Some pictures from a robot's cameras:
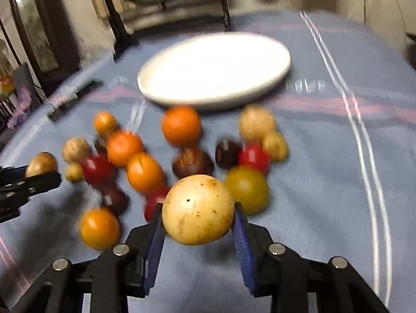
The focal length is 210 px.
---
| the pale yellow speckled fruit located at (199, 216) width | 0.036 meters. |
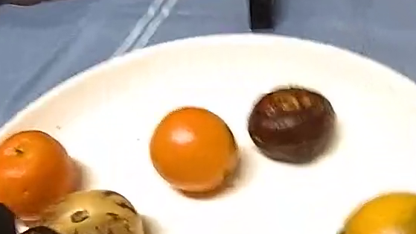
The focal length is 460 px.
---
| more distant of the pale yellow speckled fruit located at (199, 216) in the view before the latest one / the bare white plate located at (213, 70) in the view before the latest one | The bare white plate. |
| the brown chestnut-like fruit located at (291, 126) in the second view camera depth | 0.204 meters. |
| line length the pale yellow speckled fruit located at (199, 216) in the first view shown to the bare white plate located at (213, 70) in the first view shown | 0.315 meters. |
